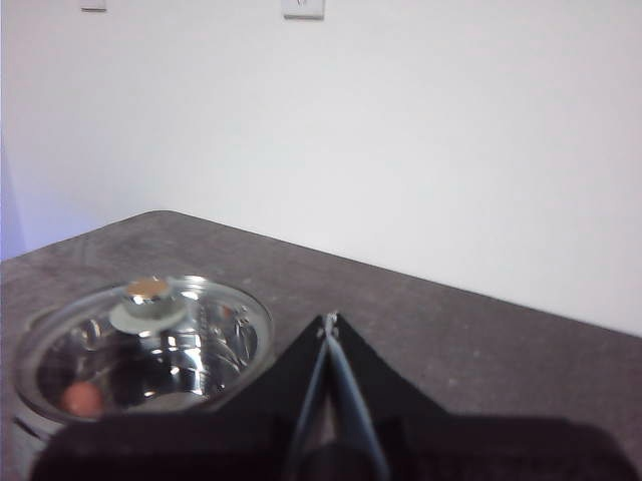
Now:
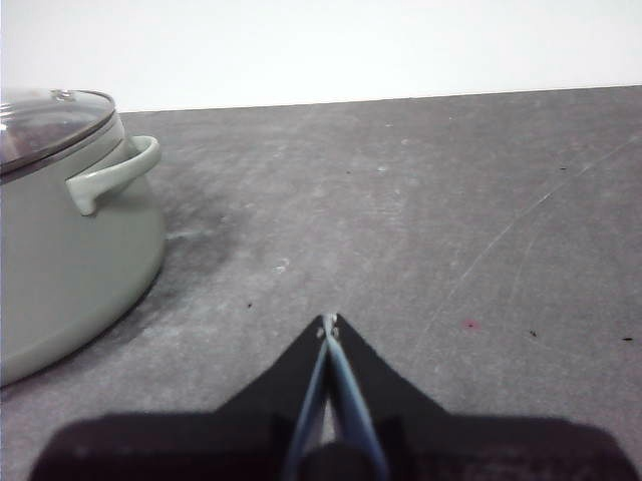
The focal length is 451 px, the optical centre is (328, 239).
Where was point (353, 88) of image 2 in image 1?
[442, 273]
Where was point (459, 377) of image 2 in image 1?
out of view
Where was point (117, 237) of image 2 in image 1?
hidden
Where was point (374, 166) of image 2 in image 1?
[445, 377]
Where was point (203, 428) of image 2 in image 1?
on the gripper
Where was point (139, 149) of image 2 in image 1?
hidden
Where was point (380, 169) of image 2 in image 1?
[450, 383]
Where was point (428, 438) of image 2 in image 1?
on the gripper
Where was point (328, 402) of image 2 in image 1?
on the gripper
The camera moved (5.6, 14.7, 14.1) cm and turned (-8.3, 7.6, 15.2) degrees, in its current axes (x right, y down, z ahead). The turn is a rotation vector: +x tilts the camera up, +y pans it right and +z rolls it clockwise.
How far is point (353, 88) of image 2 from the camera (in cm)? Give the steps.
Match in image 1: (442, 273)
Lens distortion: small
With the camera's turn undone = (442, 273) rotated by (8.3, -7.6, -15.2) degrees = (377, 186)
Parallax in y = 186 − 88 = 98 px
Pixels from centre = 186 − 239 = -53 px
Depth = (focal length × move down − pixels from centre × move ahead) / parallax = (451 × 14.7 − (-53) × 14.1) / 98 = (6629.7 − (-747.3)) / 98 = 7377 / 98 = 75.3 cm
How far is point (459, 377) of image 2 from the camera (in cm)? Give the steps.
Match in image 1: out of view, so can't triangulate
Depth ≈ 26.2 cm
